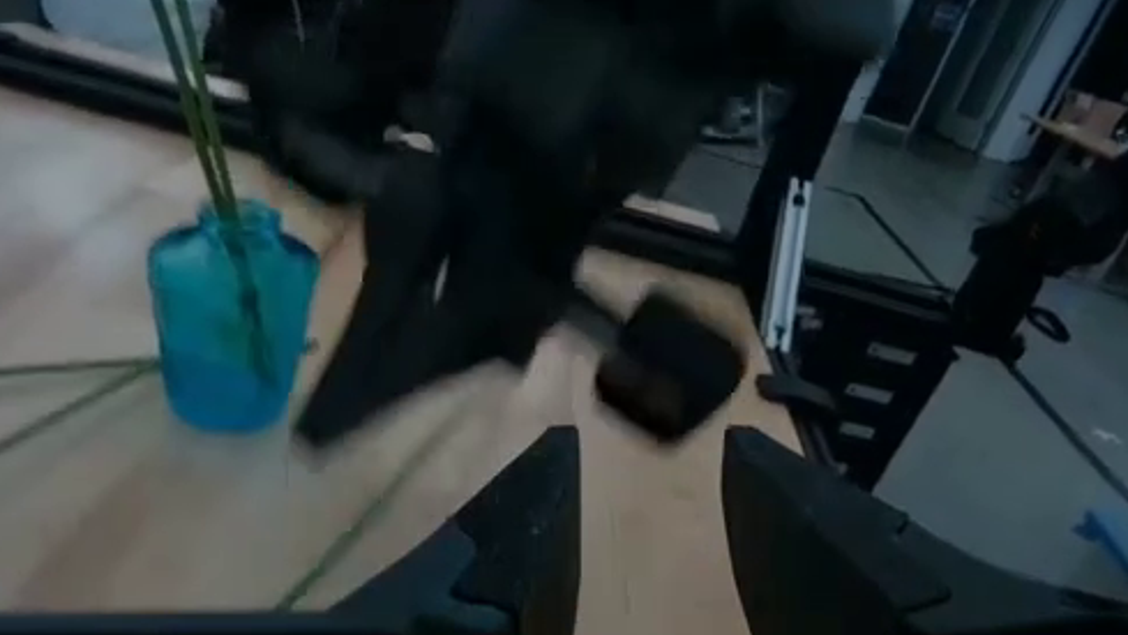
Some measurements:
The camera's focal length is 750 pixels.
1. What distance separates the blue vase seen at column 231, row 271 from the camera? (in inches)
12.5
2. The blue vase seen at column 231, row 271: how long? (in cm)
9.7
